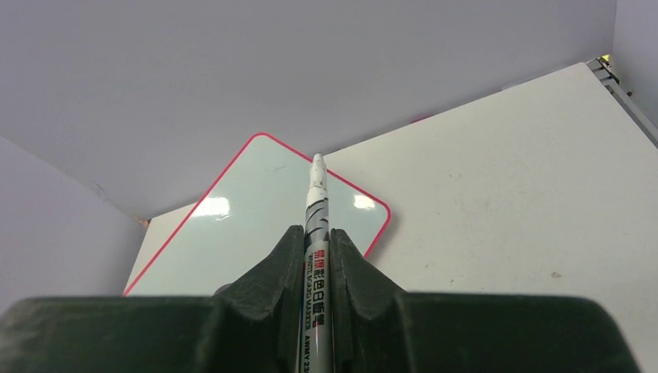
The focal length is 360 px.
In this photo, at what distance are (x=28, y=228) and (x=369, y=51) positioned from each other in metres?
0.828

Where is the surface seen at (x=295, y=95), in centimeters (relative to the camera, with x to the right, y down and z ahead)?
(-6.8, -18.1, 72.0)

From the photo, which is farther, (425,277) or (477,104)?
(477,104)

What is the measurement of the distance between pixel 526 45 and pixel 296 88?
423mm

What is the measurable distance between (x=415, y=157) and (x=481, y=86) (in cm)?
18.8

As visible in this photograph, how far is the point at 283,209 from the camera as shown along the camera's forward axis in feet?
2.105

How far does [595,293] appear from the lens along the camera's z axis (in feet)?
1.426

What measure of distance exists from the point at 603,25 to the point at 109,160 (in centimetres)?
105.0

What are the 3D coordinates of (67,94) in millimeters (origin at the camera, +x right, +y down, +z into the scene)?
(-530, -187, 713)

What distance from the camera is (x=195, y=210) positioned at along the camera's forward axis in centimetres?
63.8

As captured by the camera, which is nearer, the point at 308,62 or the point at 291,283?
the point at 291,283

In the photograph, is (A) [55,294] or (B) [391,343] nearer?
(B) [391,343]

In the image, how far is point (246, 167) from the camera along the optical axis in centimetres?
67.0

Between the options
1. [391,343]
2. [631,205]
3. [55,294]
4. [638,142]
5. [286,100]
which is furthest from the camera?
[55,294]

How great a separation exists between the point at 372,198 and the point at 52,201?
776 mm

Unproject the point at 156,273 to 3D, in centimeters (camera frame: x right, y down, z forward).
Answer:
(-27.5, 13.9, 56.2)

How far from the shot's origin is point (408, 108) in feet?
2.430

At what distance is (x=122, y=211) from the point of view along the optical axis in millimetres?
1012

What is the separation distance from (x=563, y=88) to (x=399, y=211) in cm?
36.3

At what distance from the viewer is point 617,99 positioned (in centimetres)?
59.2

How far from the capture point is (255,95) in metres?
0.720

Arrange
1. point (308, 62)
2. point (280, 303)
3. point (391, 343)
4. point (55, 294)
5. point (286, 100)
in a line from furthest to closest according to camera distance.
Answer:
1. point (55, 294)
2. point (286, 100)
3. point (308, 62)
4. point (280, 303)
5. point (391, 343)

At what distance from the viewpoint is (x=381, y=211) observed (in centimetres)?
61.3
